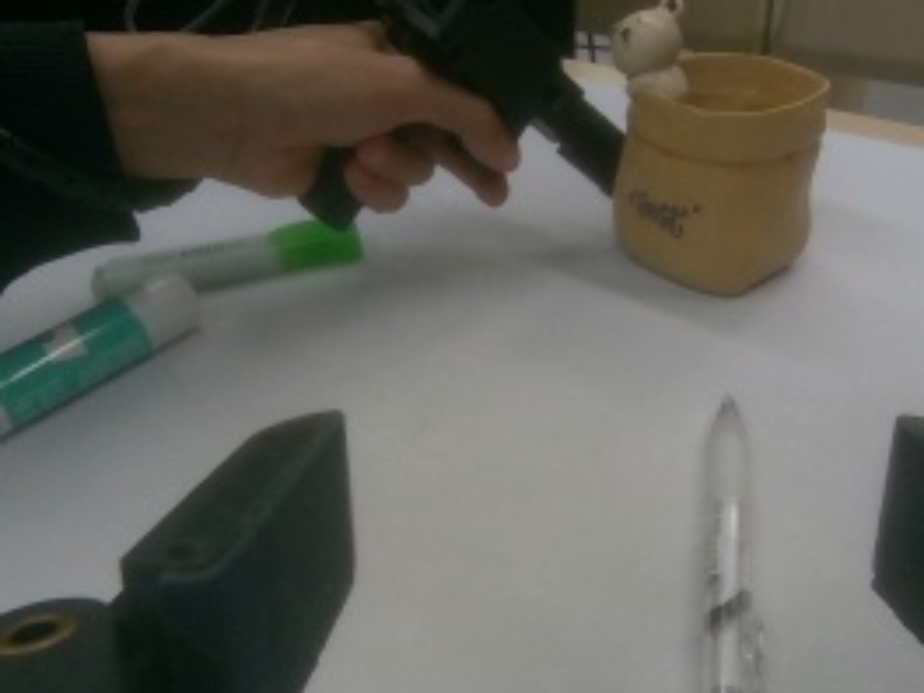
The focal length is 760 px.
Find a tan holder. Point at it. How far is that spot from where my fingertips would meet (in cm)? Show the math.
Where the fingertips would meet: at (605, 450), depth ≈ 11.2 cm
Tan holder: at (712, 183), depth ≈ 29.3 cm
Ahead = object depth − fingertip depth = 29.3 − 11.2 = 18.1 cm
Right of the fingertips ≈ 5.6 cm
Down from the fingertips ≈ -9.2 cm
Distance = √(ahead² + right² + down²) = √(18.1² + 5.6² + (-9.2)²) = 21.1 cm
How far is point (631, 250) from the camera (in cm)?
34.2
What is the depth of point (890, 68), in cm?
165.5
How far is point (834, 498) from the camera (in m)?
0.231
